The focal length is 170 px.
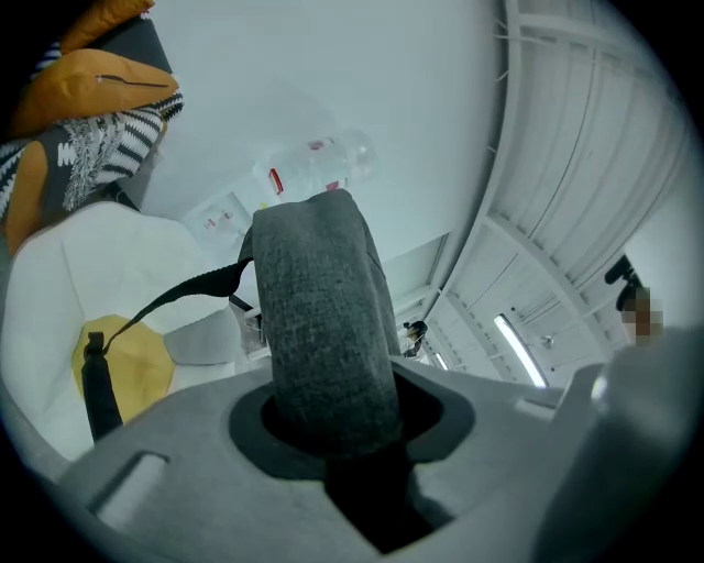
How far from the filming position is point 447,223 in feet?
4.743

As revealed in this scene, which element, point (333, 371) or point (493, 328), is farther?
point (493, 328)

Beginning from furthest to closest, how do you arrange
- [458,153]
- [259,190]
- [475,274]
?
1. [475,274]
2. [458,153]
3. [259,190]

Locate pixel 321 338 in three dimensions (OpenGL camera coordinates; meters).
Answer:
(-0.014, -0.027, -0.073)

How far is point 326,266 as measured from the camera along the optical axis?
8.7cm

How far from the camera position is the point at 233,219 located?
512 mm

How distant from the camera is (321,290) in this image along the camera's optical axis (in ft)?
0.265

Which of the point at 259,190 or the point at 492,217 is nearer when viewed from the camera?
the point at 259,190

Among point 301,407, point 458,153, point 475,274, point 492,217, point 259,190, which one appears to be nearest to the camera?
point 301,407

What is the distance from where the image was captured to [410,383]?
0.072 m

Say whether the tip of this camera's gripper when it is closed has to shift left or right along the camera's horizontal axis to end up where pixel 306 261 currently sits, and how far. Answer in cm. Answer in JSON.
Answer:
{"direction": "left", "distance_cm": 3.3}

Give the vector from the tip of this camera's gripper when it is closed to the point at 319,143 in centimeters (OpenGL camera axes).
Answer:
(-14.3, 60.0, -43.7)

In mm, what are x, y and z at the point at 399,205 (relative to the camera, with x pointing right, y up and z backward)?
(323, 522, -1074)

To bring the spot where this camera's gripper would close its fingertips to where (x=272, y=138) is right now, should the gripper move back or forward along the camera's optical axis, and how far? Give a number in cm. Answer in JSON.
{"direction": "forward", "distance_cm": 40.1}

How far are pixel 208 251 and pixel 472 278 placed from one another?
8.842ft

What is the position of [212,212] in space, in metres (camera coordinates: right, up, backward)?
(-0.496, 0.238, -0.460)

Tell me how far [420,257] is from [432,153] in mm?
1255

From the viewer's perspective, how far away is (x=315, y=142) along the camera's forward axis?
552mm

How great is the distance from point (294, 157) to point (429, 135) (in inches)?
31.85

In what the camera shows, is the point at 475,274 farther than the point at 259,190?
Yes

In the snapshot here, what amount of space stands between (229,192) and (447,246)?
6.979 feet

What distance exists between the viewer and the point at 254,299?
1.284 m

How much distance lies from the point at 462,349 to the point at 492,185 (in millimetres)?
3030

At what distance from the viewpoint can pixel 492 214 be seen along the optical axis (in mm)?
1293

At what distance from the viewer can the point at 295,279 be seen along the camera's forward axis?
0.267 ft

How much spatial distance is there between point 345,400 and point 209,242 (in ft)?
2.470

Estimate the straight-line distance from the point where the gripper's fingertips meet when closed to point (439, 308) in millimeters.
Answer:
3371
